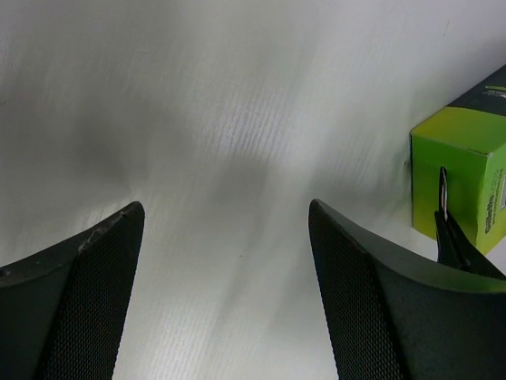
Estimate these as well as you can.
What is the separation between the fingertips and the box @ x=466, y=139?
The gap between the jaw tips and the box @ x=466, y=139 is about 17.8 centimetres.
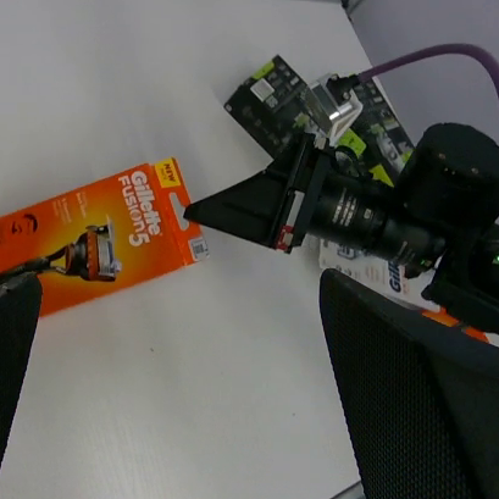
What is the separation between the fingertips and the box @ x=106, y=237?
The gap between the jaw tips and the box @ x=106, y=237 is about 27.6 centimetres.
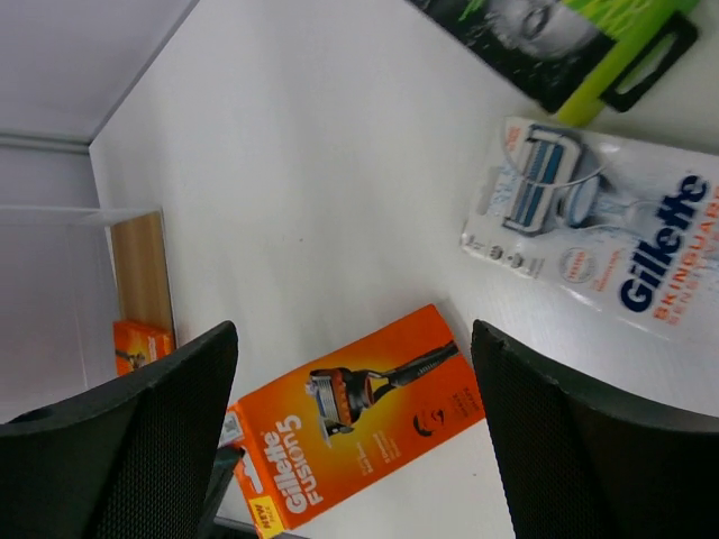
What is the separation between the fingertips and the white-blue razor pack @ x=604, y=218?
The gap between the jaw tips and the white-blue razor pack @ x=604, y=218 is about 20.7 centimetres.
